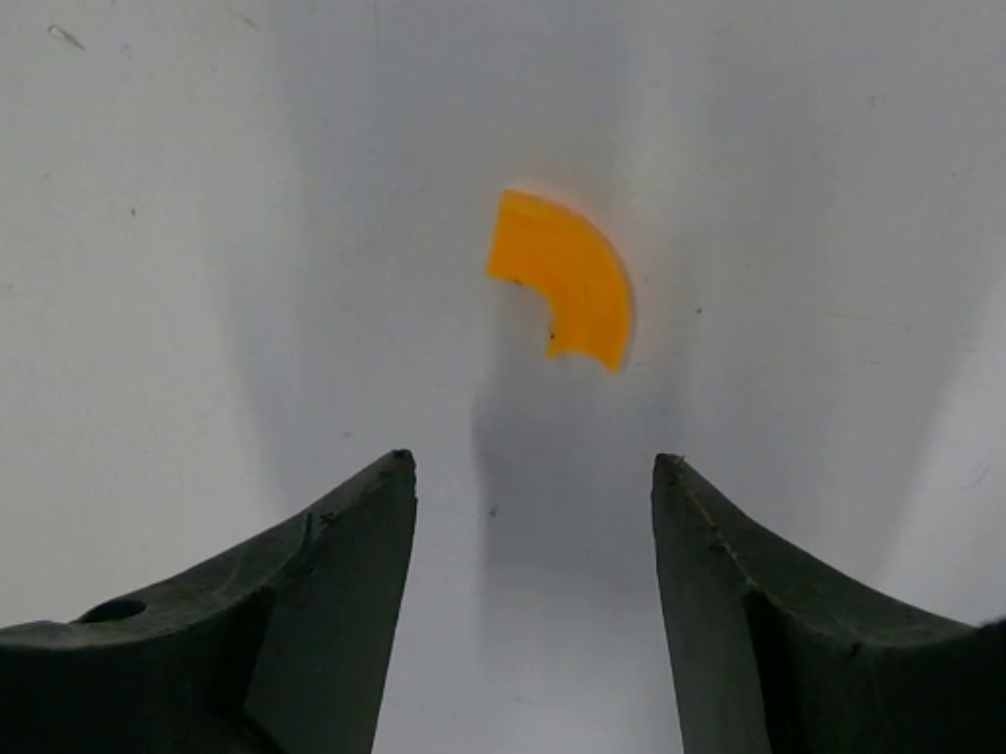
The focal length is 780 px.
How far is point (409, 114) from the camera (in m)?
0.152
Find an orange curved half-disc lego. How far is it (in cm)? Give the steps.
Location: (549, 250)
Opposite edges: (489, 264), (629, 294)
Apparent span = √((629 - 489)² + (294 - 264)²) = 143 px
True span ≈ 3.0 cm
Distance from the camera = focal length × true span / apparent span = 780 × 3.0 / 143 = 16.4 cm
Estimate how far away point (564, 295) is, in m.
0.162
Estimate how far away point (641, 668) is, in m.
0.229
